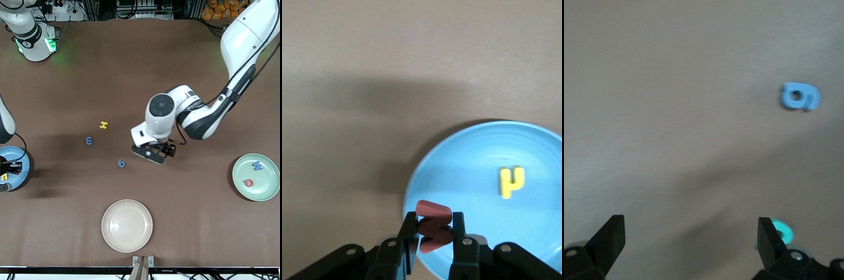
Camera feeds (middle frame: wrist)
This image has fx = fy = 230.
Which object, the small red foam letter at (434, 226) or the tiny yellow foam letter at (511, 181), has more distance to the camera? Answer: The tiny yellow foam letter.
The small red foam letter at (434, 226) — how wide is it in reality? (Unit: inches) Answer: 0.8 inches.
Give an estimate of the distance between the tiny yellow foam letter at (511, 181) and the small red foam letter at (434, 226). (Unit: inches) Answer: 4.7 inches.
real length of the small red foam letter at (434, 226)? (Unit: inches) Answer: 1.2 inches.
